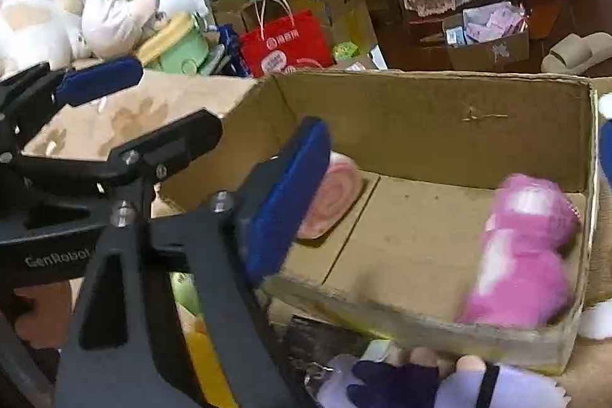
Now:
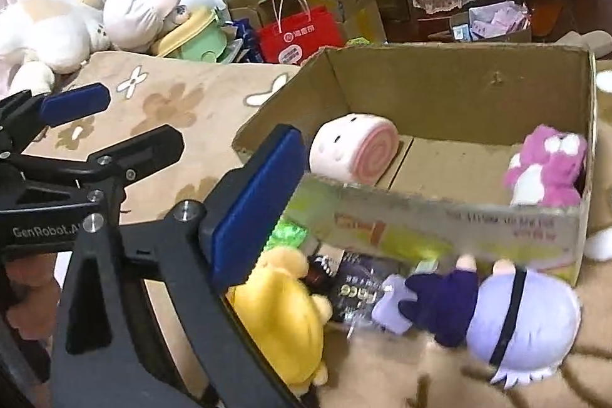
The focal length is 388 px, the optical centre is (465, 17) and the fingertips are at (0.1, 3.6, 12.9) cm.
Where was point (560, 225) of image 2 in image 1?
[542, 346]
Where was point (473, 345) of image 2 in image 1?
out of view
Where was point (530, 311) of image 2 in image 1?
out of view
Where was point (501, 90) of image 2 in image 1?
[482, 125]
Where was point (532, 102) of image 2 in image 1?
[519, 142]
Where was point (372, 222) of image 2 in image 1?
[313, 301]
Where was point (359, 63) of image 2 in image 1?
[314, 91]
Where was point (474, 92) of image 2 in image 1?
[449, 126]
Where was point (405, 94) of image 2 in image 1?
[369, 127]
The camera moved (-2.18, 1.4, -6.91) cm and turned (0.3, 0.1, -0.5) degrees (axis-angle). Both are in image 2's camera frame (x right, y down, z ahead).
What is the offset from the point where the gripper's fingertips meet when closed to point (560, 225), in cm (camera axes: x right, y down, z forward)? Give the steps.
In image 1: (542, 346)
Lens distortion: too large to triangulate
Estimated depth ≈ 16.5 cm
Right of the camera ≈ 4.6 cm
Down from the camera ≈ 10.1 cm
Offset = (right, down, depth) − fingertips = (4.6, 10.1, 16.5) − (0.1, 3.6, 12.9) = (4.5, 6.5, 3.6) cm
Would the fingertips close on that exact spot? no
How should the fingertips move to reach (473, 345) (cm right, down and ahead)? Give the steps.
In image 1: out of view, so can't triangulate
Estimated depth ≈ 16.2 cm
Right of the camera ≈ 0.5 cm
Down from the camera ≈ 18.8 cm
Offset = (right, down, depth) − fingertips = (0.5, 18.8, 16.2) − (0.1, 3.6, 12.9) = (0.4, 15.2, 3.3) cm
Would the fingertips close on that exact spot? no
